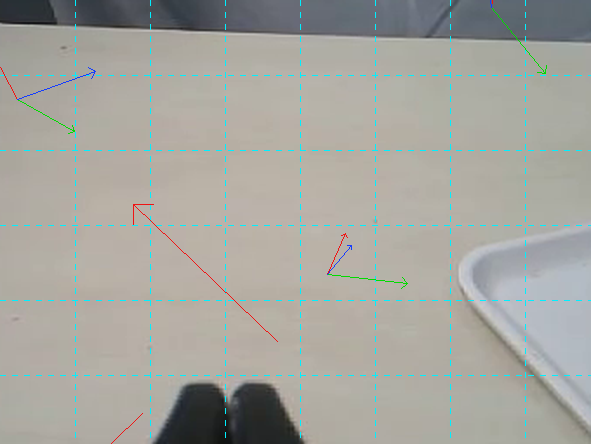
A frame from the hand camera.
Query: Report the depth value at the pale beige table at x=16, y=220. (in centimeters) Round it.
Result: 44 centimetres
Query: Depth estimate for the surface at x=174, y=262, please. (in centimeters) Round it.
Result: 42 centimetres
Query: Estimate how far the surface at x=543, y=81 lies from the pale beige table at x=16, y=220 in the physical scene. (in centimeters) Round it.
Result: 38 centimetres
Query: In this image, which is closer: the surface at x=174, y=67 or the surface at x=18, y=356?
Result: the surface at x=18, y=356
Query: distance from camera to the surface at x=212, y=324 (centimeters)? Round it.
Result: 38 centimetres
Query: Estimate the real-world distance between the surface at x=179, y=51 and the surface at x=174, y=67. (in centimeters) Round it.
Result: 3 centimetres
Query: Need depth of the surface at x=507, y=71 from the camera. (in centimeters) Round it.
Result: 63 centimetres
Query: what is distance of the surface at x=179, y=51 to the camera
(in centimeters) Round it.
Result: 63 centimetres
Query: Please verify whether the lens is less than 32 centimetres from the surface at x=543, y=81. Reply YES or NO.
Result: NO
